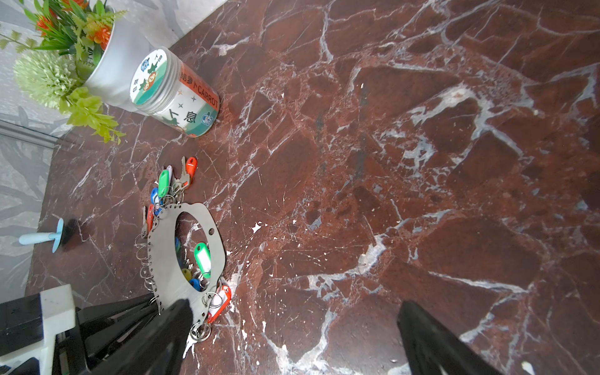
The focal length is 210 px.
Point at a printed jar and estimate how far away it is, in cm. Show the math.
Position in the image: (169, 92)
Edges: (156, 118), (194, 72)
Apparent span = sqrt((194 - 156)^2 + (118 - 72)^2) = 60 px
Actual span: about 7.8 cm
Distance from the camera = focal length * actual span / apparent span = 210 * 7.8 / 60 = 27.3 cm
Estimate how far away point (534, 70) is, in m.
0.17
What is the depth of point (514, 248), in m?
0.15
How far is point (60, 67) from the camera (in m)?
0.26
